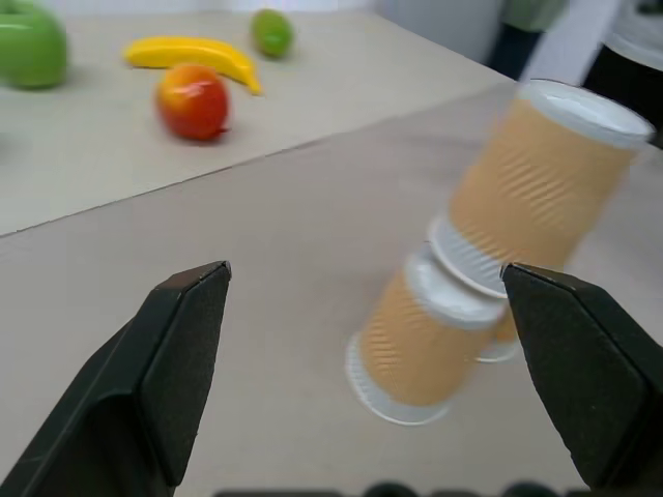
### how far away is pixel (x=486, y=225) from the top cup located at (x=539, y=181)
~28 mm

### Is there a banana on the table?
Yes, there is a yellow banana, which looks like a toy, near the back.

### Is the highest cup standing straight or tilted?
Tilted to the right

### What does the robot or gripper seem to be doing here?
It seems to be stacking or unstacking paper cups.

### Is pixel (x=565, y=194) in excess of 100 mm from the lens? (yes/no)
yes

### The top cup located at (x=539, y=181): less than 100 mm from camera? (yes/no)
no

### In three-dimensional space, how far apart are pixel (x=314, y=327) and pixel (x=143, y=196)?
~172 mm

